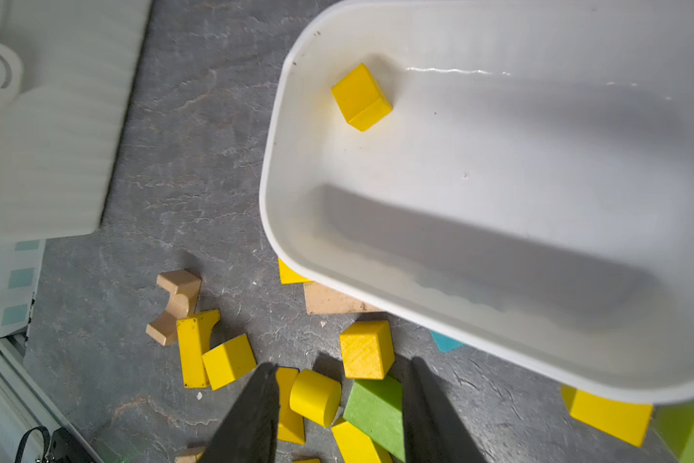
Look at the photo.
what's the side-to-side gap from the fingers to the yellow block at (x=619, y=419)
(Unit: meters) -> 0.145 m right.
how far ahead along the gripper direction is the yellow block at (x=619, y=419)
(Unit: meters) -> ~0.042 m.
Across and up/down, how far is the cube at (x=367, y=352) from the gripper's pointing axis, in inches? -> 0.8 in right; 3.9 in down.
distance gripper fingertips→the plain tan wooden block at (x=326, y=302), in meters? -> ~0.162 m.
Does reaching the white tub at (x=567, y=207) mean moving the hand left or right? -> Right.
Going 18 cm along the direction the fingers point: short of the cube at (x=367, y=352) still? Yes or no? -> No.
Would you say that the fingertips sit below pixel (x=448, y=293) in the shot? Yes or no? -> Yes.
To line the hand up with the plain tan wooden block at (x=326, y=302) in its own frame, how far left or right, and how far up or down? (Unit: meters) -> 0.010 m left; 0.091 m down.
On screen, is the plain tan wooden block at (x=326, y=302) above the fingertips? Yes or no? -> Yes.
